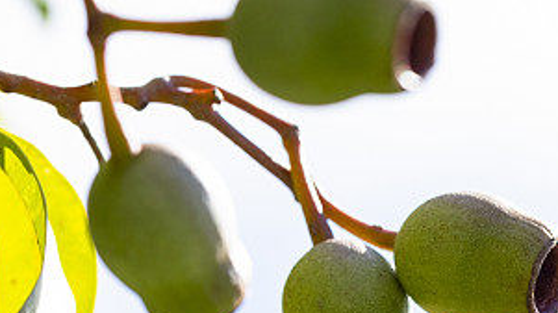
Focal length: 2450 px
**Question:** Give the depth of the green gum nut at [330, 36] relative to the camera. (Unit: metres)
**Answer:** 0.345 metres

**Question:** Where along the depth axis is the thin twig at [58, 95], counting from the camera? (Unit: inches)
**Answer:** 14.6 inches

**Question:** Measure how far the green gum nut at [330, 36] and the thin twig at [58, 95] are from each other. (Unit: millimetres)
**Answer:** 50 millimetres

